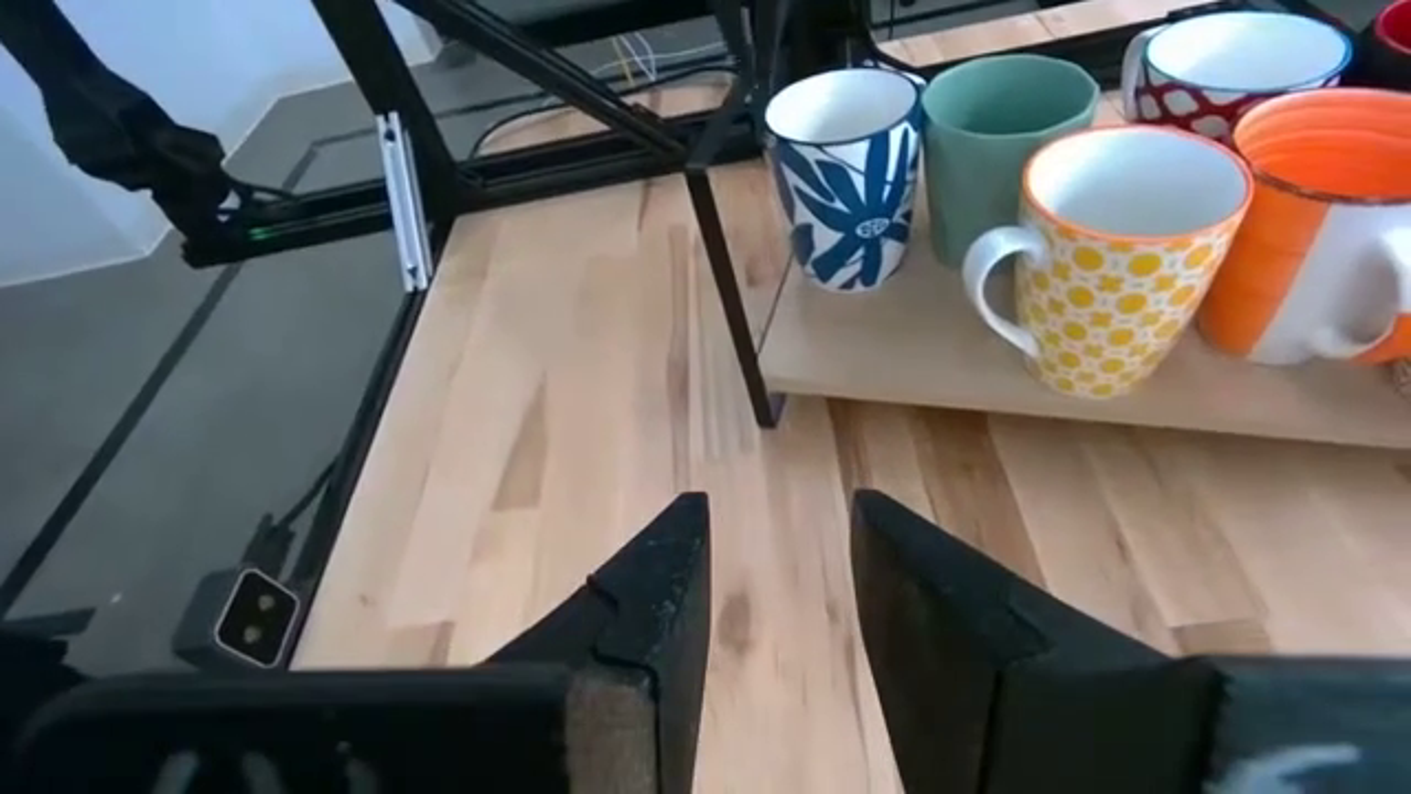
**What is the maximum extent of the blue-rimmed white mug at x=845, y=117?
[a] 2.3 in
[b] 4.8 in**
b

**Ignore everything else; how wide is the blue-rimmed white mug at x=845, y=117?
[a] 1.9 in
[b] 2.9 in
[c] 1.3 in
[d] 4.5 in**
b

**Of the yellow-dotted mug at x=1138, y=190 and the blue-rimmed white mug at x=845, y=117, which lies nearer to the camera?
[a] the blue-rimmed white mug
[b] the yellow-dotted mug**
b

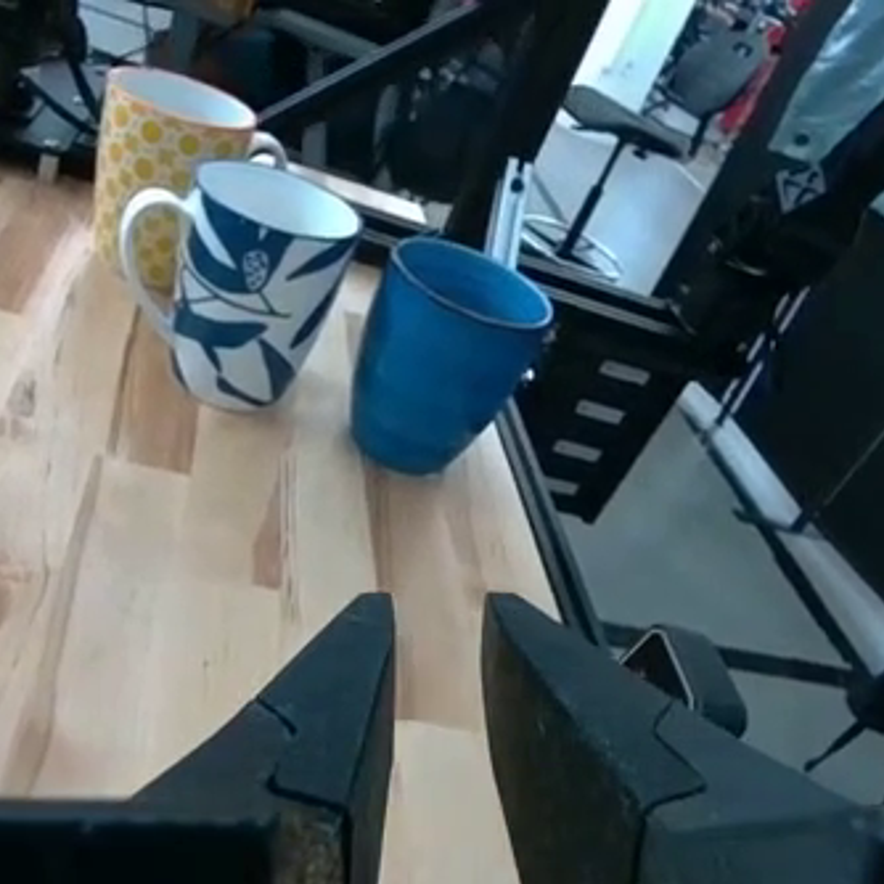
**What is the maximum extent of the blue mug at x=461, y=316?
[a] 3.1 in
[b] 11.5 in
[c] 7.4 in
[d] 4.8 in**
d

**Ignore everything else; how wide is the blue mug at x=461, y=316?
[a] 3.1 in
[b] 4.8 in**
a

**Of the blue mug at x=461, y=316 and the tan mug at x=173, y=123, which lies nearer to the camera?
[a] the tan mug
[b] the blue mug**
b

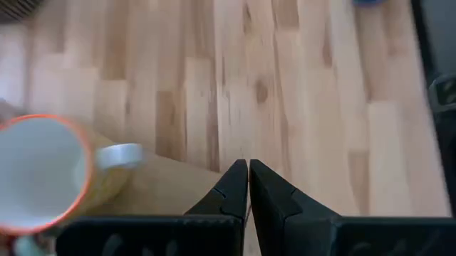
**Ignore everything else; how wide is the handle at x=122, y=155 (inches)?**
0.7 in.

